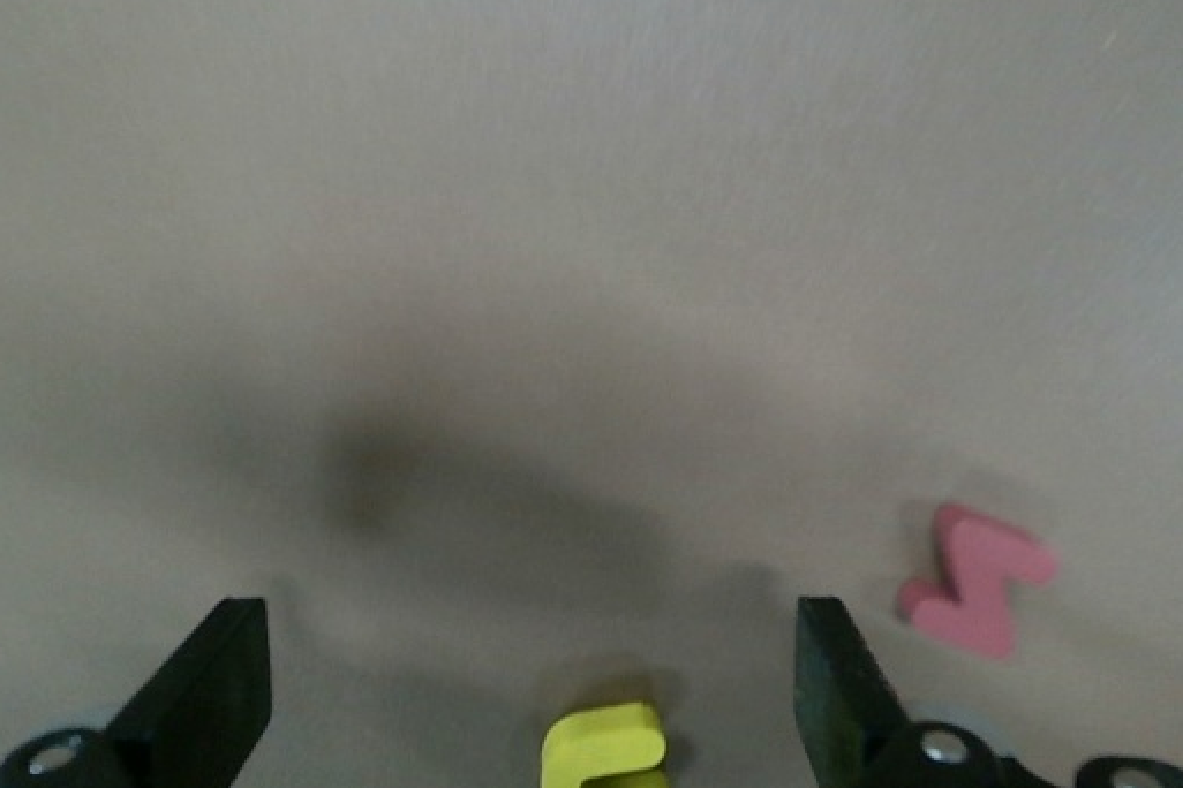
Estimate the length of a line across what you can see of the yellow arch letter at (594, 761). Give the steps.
True span ~ 2.3 cm
Edge pixels: (540, 761), (665, 761)
Apparent span = 665 - 540 = 125 px
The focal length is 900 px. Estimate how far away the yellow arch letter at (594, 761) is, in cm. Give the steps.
Distance from the camera = focal length * true span / apparent span = 900 * 2.3 / 125 = 16.6 cm
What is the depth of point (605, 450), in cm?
16.1
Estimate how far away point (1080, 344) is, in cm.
16.4
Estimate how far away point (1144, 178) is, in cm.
16.0
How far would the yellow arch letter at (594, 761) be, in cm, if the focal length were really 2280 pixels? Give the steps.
Distance from the camera = focal length * true span / apparent span = 2280 * 2.3 / 125 = 42.0 cm
